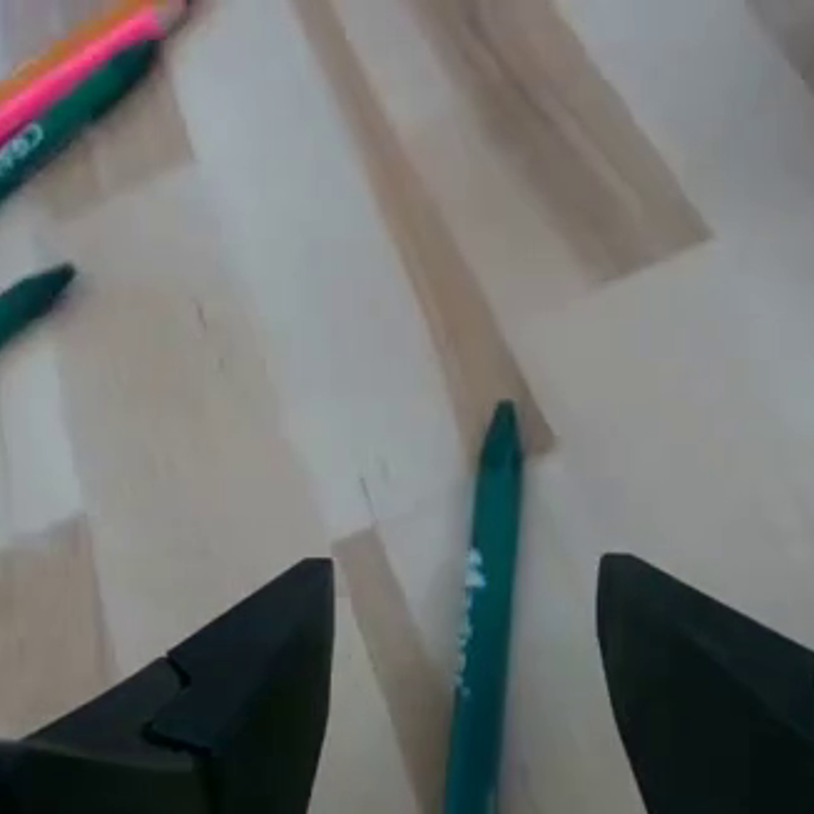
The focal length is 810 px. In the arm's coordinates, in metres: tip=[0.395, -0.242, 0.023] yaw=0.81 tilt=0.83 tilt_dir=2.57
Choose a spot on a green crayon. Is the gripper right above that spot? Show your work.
Green crayon: pixel (479, 653)
Going straight down, the gripper lands at: (484, 632)
Offset right in the image: about -0.001 m
Offset up in the image: about -0.004 m
Image right, in the arm's axes = (cos(yaw), sin(yaw)) = (cos(0.81), sin(0.81)) = (0.689, 0.724)
Image up, in the arm's axes = (-sin(yaw), cos(yaw)) = (-0.724, 0.689)
Move = offset right * image right + offset up * image up = -0.001 * (0.689, 0.724) + (-0.004) * (-0.724, 0.689) = (0.002, -0.003) m
Goal = tip + move = (0.395, -0.242) + (0.002, -0.003) = (0.397, -0.245) m
Distance to move = sqrt(0.002^2 + (-0.003)^2) = 0.004 m
Lined up (within 0.02 m)? 0.004 < 0.02, so yes
